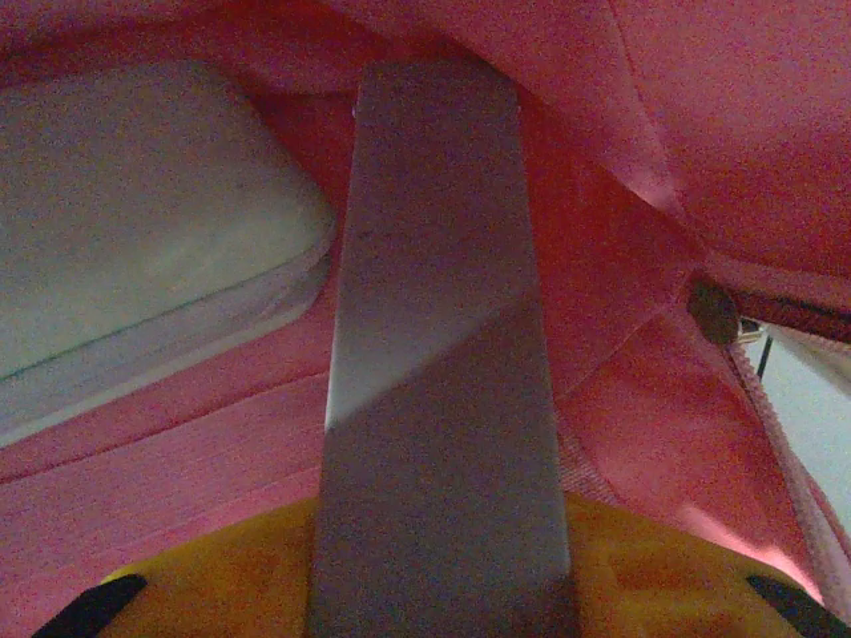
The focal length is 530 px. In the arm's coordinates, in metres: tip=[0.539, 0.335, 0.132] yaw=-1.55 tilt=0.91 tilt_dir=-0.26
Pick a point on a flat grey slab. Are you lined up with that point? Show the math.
Flat grey slab: pixel (439, 334)
Where the gripper would land, going straight down: (436, 518)
Offset right in the image ≈ -0.004 m
Offset up in the image ≈ 0.028 m
Image right, in the arm's axes = (cos(yaw), sin(yaw)) = (cos(-1.55), sin(-1.55)) = (0.021, -1.000)
Image up, in the arm's axes = (-sin(yaw), cos(yaw)) = (1.000, 0.021)
Move = offset right * image right + offset up * image up = -0.004 * (0.021, -1.000) + 0.028 * (1.000, 0.021) = (0.028, 0.005) m
Target = tip + move = (0.539, 0.335) + (0.028, 0.005) = (0.567, 0.340) m
Length of the move = sqrt(0.028^2 + 0.005^2) = 0.028 m
Lined up (within 0.02 m)? 0.028 >= 0.02, so no
